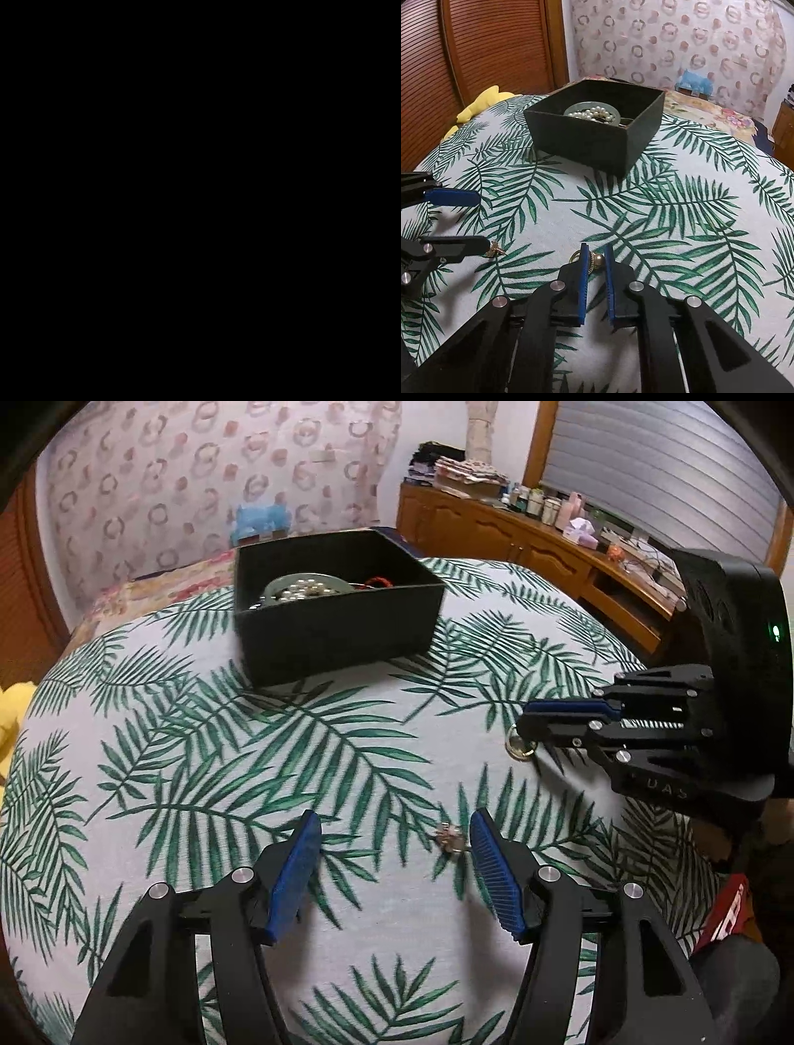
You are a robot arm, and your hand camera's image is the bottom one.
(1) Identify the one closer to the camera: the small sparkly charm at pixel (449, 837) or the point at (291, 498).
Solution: The small sparkly charm at pixel (449, 837) is in front.
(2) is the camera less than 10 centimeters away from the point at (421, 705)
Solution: no
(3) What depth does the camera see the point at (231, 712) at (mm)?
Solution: Maybe 164 millimeters.
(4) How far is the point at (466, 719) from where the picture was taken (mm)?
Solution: Around 182 millimeters.
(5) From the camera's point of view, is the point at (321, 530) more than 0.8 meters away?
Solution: yes
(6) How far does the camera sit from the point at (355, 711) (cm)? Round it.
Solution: Looks like 17 centimeters.
